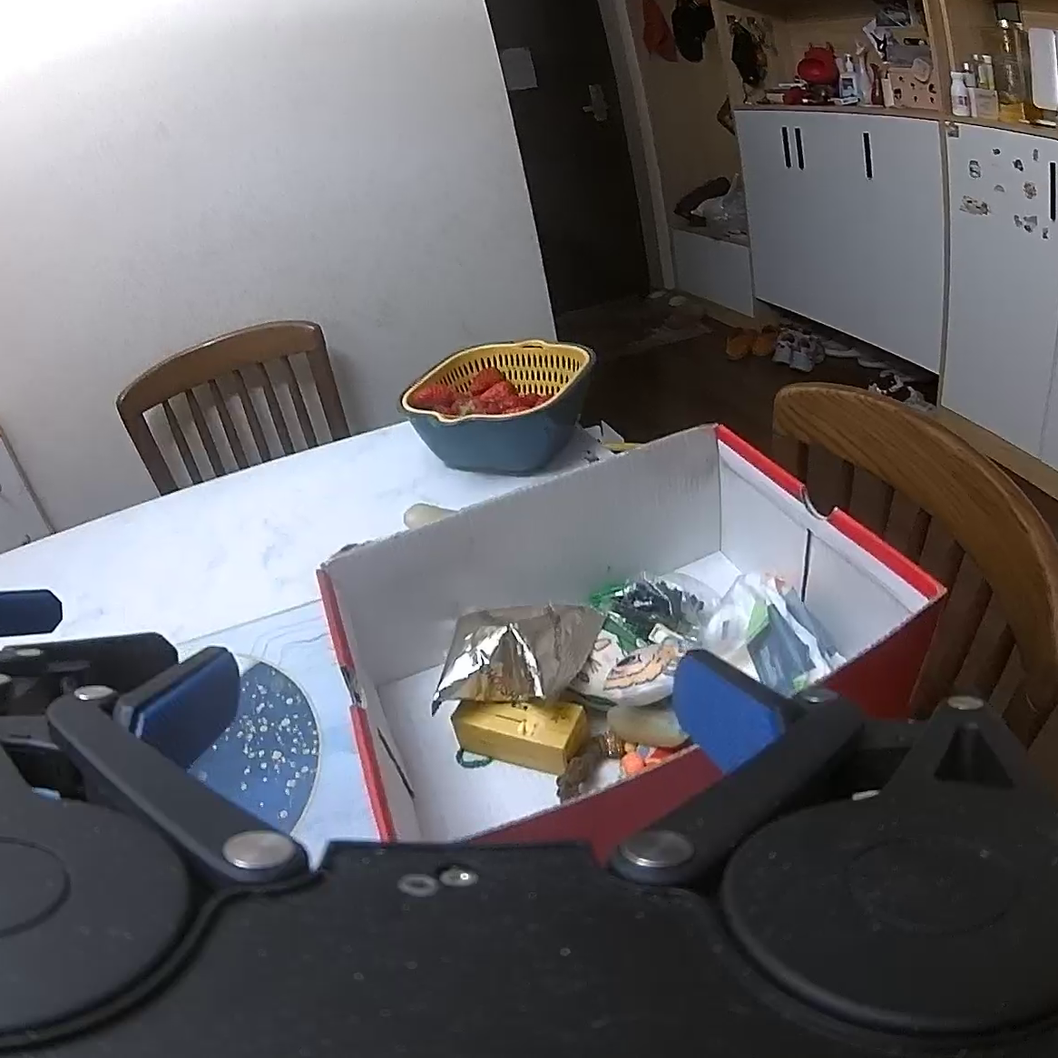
Splitting the image down the middle and listing items per half, on which half's list, left or right, does the red-and-white cardboard box at column 694, row 503 appear?
A) left B) right
Answer: B
Suppose the image is mirrored across its horizontal midline. Is the red-and-white cardboard box at column 694, row 503 then left or right of centre?
A) right B) left
Answer: A
